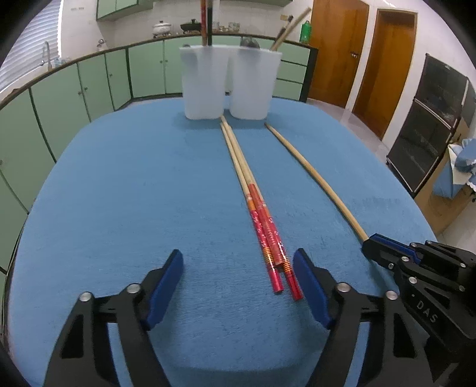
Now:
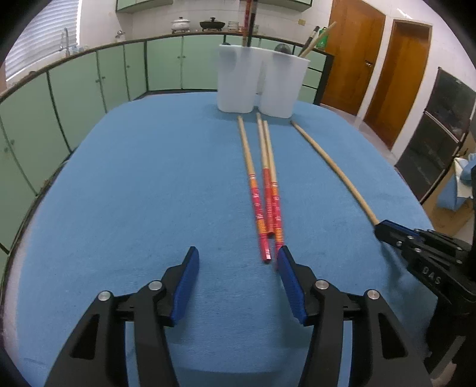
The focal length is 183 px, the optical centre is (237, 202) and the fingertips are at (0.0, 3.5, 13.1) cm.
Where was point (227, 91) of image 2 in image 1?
[192, 96]
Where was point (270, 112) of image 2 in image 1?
[242, 114]
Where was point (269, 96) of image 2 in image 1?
[239, 97]
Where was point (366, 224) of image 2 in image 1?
[352, 239]
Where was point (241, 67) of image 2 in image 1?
[204, 68]
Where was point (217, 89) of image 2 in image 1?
[183, 94]
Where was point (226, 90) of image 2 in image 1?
[192, 95]
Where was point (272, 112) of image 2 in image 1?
[243, 114]
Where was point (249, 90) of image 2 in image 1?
[217, 92]
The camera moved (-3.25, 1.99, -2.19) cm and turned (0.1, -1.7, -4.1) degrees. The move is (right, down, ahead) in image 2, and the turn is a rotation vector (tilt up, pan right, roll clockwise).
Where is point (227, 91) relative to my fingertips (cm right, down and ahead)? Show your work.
Match in image 1: (192, 96)
Lens distortion: too large to triangulate
Depth ≈ 26.1 cm
Right of the camera ≈ -1.8 cm
Down from the camera ≈ -18.2 cm
From the fingertips = (right, down, depth) - fingertips = (-1.8, -18.2, 26.1) - (0.0, 3.5, 13.1) = (-1.8, -21.7, 13.0) cm
Between the fingers? no
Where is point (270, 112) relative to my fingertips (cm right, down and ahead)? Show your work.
Match in image 1: (242, 114)
Lens distortion: too large to triangulate
Depth ≈ 29.6 cm
Right of the camera ≈ 5.9 cm
Down from the camera ≈ -16.1 cm
From the fingertips = (right, down, depth) - fingertips = (5.9, -16.1, 29.6) - (0.0, 3.5, 13.1) = (5.9, -19.6, 16.5) cm
Between the fingers? no
